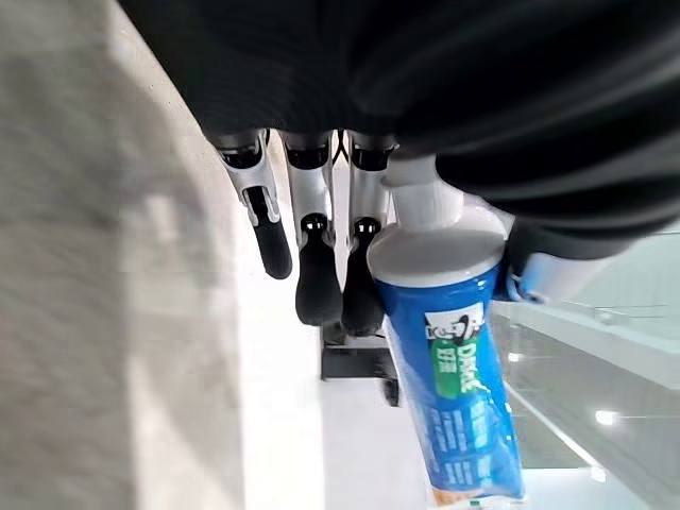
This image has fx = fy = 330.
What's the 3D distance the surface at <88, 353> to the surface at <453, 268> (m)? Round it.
Around 0.13 m
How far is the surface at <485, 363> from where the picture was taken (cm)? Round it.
Around 13 cm
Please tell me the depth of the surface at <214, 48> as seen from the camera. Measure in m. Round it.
Around 0.06 m
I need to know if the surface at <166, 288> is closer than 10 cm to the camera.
No
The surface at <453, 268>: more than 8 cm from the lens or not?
Yes
